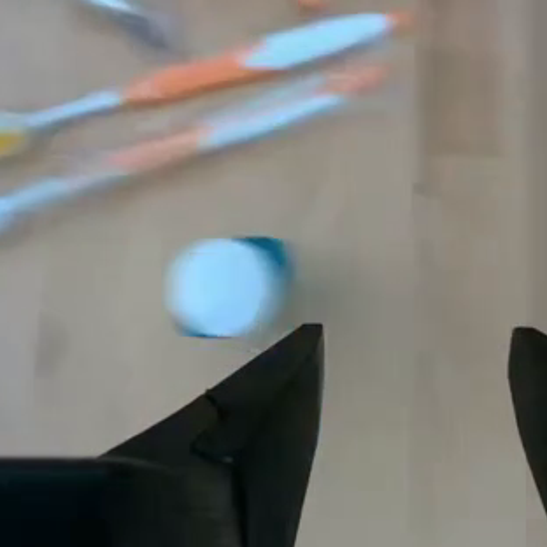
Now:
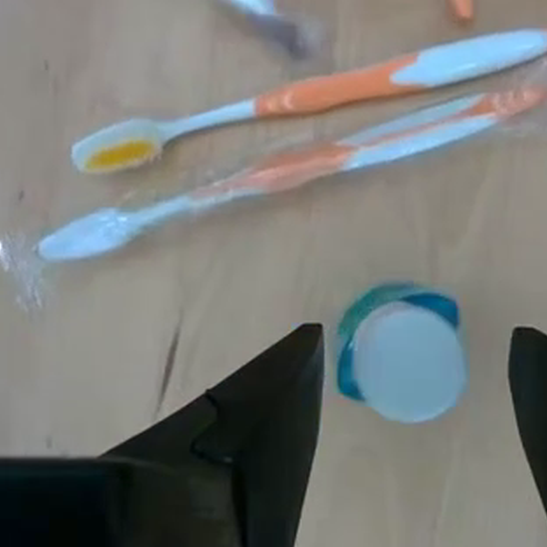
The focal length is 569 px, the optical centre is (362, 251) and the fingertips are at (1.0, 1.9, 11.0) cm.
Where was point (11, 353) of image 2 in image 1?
out of view
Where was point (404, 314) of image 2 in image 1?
[219, 247]
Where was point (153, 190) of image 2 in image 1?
[20, 178]
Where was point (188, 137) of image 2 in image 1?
[52, 127]
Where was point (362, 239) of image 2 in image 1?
[225, 212]
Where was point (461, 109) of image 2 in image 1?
[310, 88]
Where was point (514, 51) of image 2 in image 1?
[355, 34]
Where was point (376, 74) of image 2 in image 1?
[228, 61]
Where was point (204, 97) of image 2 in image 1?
[65, 90]
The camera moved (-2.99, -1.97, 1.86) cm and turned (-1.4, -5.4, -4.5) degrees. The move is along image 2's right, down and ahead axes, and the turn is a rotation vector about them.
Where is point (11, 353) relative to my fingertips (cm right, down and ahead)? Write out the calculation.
In image 1: out of view, so can't triangulate
Depth by eye: about 19.8 cm
Right of the camera: about -12.4 cm
Down from the camera: about 3.6 cm
Offset = (right, down, depth) - fingertips = (-12.4, 3.6, 19.8) - (1.0, 1.9, 11.0) = (-13.4, 1.7, 8.8) cm
Would closing now pinch that exact spot? no
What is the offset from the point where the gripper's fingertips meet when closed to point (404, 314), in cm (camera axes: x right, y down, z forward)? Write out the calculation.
In image 1: (219, 247)
Lens distortion: small
With the camera's turn undone = (219, 247) rotated by (1.4, 5.4, 4.5) degrees = (276, 224)
Shift in x = 276 - 404 = -128 px
Pixels from centre = 276 - 362 = -86 px
Depth = (focal length * move right - pixels from centre * move ahead) / shift = (569 * (-2.99) - (-86) * 1.86) / (-128) = (-1701.31 - (-159.96)) / (-128) = -1541.35 / (-128) = 12.0 cm
Right of the camera = (x - centre x) * depth / focal length = (404 - 362) * 12.0 / 569 = 0.9 cm
Down from the camera = (y - centre y) * depth / focal length = (314 - 251) * 12.0 / 569 = 1.3 cm
Offset = (right, down, depth) - fingertips = (0.9, 1.3, 12.0) - (1.0, 1.9, 11.0) = (-0.1, -0.6, 1.0) cm
Would closing now pinch that exact spot? maybe
